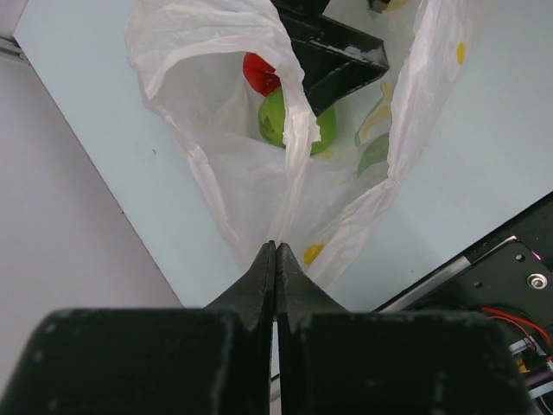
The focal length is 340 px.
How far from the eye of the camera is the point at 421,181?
0.317 metres

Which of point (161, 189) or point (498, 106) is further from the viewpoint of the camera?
point (161, 189)

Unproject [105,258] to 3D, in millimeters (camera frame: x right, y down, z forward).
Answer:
(-244, 68, 471)

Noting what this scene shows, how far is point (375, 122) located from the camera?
325 millimetres

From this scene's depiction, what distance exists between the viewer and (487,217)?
0.974ft

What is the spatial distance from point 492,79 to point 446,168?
0.082m

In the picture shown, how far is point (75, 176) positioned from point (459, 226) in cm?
53.5

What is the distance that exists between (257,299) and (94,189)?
0.536 meters

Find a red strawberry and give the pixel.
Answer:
(257,72)

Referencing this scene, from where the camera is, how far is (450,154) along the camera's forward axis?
0.999 feet

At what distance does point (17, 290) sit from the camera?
0.367 m

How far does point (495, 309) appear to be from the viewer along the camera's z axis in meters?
0.297

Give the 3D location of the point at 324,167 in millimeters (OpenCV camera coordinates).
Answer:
(46, -44, 348)

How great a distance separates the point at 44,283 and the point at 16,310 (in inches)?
1.71

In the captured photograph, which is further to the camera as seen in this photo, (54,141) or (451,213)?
(54,141)

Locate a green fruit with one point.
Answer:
[278,121]

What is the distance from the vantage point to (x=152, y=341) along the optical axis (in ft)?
0.107

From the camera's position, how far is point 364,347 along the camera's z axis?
0.032 meters

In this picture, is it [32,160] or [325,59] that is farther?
[32,160]
